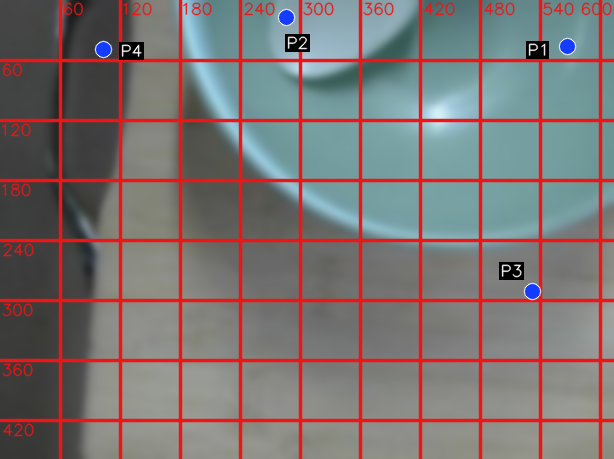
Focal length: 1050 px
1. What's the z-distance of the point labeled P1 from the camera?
29.7 centimetres.
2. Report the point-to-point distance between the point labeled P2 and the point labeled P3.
11.5 centimetres.
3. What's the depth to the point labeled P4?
32.9 centimetres.
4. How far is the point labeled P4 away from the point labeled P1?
14.0 centimetres.
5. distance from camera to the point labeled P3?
33.1 centimetres.
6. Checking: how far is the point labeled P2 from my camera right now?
29.5 centimetres.
